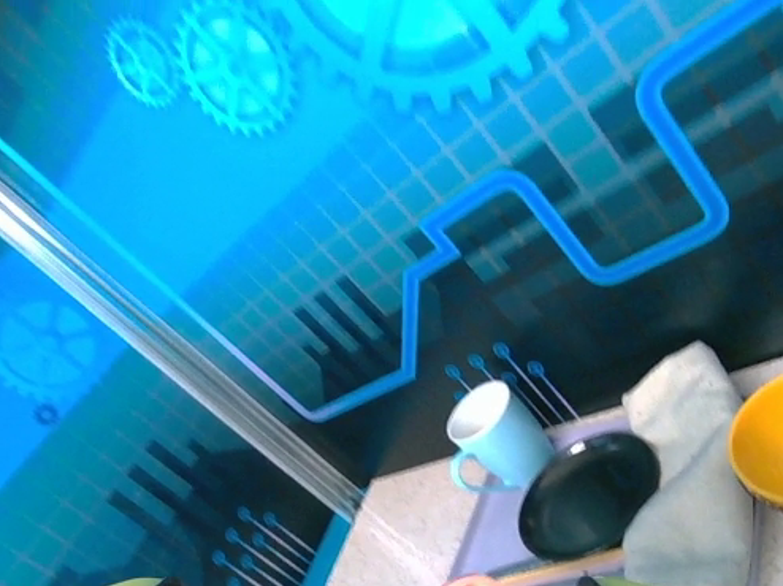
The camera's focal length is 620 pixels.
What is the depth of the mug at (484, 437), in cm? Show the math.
Actual span ≈ 11.6 cm
Edge pixels: (456, 404), (525, 485)
Span in pixels = sqrt((525 - 456)^2 + (485 - 404)^2) = 106 px
Distance from the camera = focal length * actual span / span in pixels = 620 * 11.6 / 106 = 67.8 cm
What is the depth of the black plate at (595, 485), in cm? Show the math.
Actual span ≈ 14.7 cm
Edge pixels: (544, 559), (630, 434)
Span in pixels = sqrt((630 - 544)^2 + (559 - 434)^2) = 152 px
Distance from the camera = focal length * actual span / span in pixels = 620 * 14.7 / 152 = 60.0 cm
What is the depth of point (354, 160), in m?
0.594
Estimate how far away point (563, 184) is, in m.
0.535
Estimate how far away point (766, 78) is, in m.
0.427
